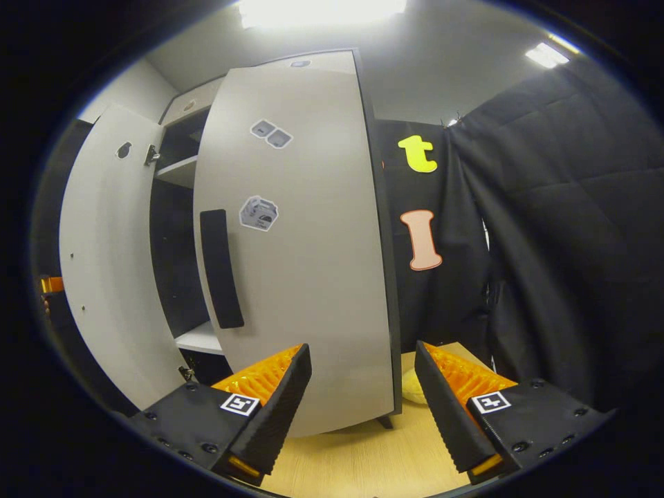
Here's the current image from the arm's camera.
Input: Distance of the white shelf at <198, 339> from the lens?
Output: Approximately 38.5 cm.
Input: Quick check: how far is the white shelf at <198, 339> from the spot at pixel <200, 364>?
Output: Approximately 11.4 cm.
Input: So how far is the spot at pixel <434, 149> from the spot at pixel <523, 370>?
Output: Approximately 134.0 cm.
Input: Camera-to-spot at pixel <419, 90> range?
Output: Approximately 106.7 cm.
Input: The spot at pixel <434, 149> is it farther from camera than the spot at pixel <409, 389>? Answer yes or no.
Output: Yes.
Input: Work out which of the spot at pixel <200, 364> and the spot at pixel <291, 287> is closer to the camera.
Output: The spot at pixel <291, 287>.
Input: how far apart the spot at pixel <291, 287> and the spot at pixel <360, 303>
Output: Approximately 10.2 cm.
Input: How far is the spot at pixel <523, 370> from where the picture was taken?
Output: Approximately 52.3 cm.
